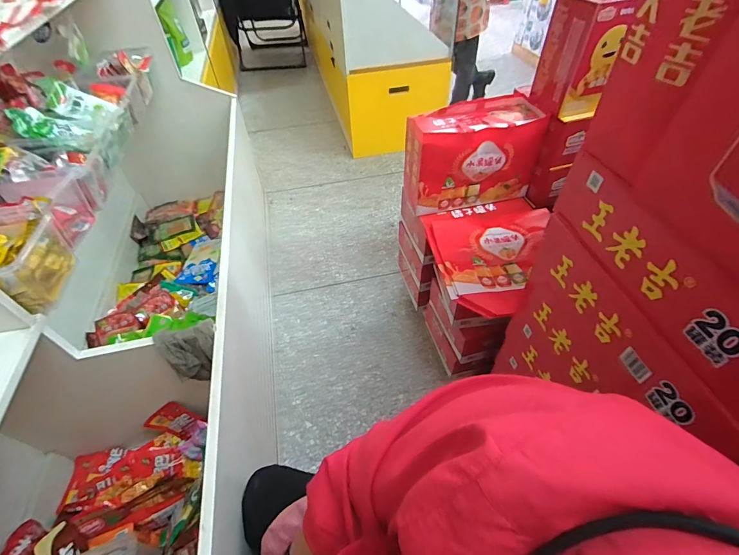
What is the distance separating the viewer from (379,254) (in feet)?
5.679

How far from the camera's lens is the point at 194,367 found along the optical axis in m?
0.803

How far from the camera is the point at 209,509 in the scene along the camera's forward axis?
558 millimetres

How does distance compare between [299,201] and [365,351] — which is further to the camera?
[299,201]

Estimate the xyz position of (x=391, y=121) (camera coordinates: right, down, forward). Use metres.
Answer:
(0.136, -0.968, 2.257)

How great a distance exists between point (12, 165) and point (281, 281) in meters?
0.969

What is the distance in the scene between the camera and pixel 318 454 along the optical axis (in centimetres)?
114.6

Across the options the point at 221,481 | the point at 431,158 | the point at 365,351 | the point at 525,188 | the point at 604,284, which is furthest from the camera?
the point at 365,351

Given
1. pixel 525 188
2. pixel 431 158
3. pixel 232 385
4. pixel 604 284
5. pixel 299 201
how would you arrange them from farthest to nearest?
pixel 299 201 > pixel 525 188 > pixel 431 158 > pixel 232 385 > pixel 604 284

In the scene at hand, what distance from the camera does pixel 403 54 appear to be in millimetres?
2157

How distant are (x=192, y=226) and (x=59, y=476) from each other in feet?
3.376

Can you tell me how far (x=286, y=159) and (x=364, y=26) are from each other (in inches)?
34.76

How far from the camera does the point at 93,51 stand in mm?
1308

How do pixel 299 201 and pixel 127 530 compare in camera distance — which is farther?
pixel 299 201

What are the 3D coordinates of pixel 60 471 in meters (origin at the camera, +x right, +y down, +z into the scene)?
(-0.847, 0.531, 0.998)

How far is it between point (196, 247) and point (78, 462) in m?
0.872

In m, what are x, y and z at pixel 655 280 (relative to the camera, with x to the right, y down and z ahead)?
(0.359, 0.004, 0.456)

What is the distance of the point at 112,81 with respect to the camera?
3.905 feet

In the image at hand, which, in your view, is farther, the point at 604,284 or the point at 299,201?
the point at 299,201

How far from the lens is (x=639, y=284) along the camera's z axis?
1.576ft

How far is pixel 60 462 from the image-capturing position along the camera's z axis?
100.9 centimetres

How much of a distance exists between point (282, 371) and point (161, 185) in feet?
3.902

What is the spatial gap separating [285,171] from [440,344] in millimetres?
1555
